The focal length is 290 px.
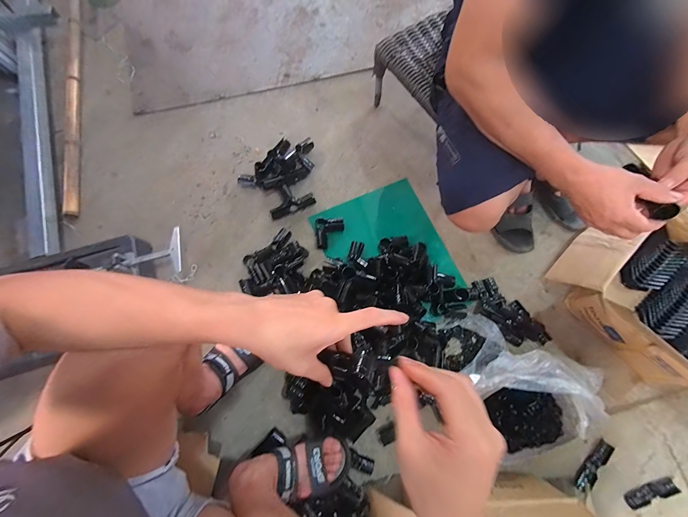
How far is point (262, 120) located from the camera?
35.73 inches

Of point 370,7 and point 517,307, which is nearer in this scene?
point 517,307

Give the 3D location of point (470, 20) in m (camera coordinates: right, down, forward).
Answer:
(0.185, -0.349, 0.431)

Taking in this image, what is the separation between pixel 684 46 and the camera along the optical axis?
387mm

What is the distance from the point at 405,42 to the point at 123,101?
0.86m

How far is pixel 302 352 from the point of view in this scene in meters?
0.29

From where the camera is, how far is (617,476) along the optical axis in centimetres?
67.7

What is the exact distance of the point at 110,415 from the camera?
1.084 ft

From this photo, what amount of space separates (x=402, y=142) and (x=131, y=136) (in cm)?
81.9

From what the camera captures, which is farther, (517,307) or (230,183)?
(230,183)

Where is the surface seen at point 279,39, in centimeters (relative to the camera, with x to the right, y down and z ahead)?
(-22.1, -74.8, 100.2)

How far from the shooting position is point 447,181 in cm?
54.6

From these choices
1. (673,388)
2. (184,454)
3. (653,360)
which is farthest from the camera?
(673,388)

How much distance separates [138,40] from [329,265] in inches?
38.38

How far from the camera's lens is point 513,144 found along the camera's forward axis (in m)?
0.49

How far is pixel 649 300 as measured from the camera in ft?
2.31

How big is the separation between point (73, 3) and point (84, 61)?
0.27 m

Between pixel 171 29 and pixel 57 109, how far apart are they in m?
0.43

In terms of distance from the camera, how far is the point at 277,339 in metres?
0.28

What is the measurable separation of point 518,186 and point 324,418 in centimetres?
61.9

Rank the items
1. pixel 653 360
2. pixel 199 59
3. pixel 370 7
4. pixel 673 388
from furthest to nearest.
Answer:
pixel 370 7, pixel 199 59, pixel 673 388, pixel 653 360

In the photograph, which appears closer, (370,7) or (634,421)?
(634,421)

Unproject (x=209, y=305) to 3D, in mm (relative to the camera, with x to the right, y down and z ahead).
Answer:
(-130, 46, 284)
